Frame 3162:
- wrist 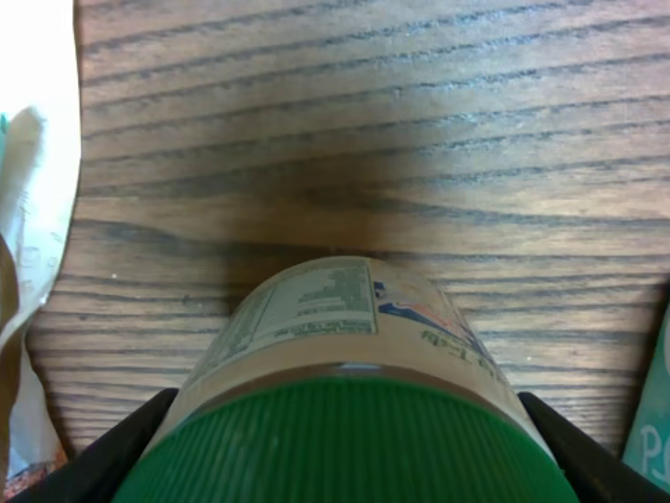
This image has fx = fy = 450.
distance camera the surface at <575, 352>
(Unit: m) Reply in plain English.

Somewhere near 0.118 m.

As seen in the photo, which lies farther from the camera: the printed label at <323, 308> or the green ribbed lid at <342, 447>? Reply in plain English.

The printed label is further.

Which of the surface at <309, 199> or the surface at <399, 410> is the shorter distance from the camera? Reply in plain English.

That would be the surface at <399, 410>.

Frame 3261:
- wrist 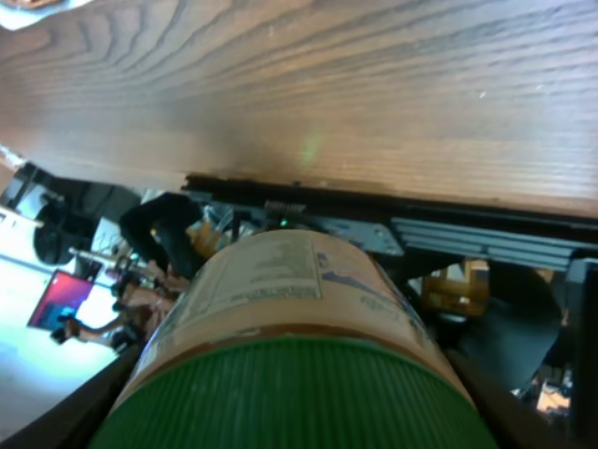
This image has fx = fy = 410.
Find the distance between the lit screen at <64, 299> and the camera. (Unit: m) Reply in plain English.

2.741 m.

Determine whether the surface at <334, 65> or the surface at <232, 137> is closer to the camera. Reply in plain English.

The surface at <334, 65>, I think.

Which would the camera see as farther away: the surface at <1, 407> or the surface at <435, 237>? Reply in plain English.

Probably the surface at <1, 407>.

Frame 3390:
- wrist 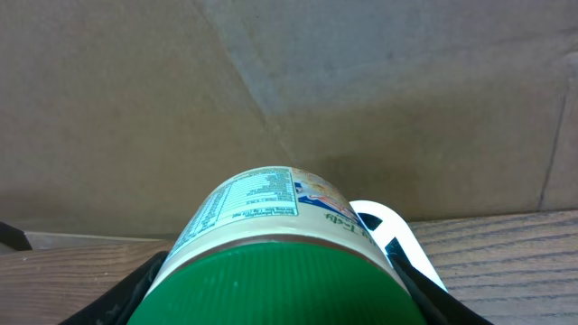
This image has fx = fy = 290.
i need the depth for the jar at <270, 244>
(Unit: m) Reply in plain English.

0.061 m, roughly.

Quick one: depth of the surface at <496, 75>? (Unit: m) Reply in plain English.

The depth is 0.129 m.

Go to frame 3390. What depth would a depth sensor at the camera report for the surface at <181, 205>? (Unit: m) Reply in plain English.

0.275 m from the camera.

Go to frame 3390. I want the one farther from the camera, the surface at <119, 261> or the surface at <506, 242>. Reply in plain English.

I'd go with the surface at <119, 261>.

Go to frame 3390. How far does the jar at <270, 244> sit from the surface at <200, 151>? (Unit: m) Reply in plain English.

I get 0.160 m.

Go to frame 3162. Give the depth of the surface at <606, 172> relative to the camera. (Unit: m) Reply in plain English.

Looks like 0.107 m.

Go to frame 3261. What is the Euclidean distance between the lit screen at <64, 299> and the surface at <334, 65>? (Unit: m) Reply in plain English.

roughly 3.054 m

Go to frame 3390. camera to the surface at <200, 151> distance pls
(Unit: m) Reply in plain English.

Its depth is about 0.209 m.

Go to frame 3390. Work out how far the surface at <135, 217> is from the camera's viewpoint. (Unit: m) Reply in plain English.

It's roughly 0.314 m from the lens.

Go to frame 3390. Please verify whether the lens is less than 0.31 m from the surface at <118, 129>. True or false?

True.

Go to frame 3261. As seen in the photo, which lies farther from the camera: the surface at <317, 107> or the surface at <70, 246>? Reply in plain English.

It would be the surface at <70, 246>.

